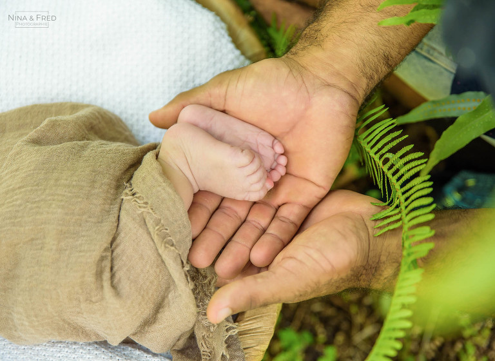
The distance from the camera to the blurred green leaf at (444, 107) is 18.6 inches.
The point at (15, 226) sits 14.6 inches from the camera.
The range from the camera to the point at (156, 282) is 14.7 inches.
Taking depth into account, the point at (86, 253) and the point at (156, 282) are 2.0 inches apart.
Measured from the camera, the point at (0, 202) is 15.0 inches away.
The point at (86, 253) sits 14.3 inches from the camera.
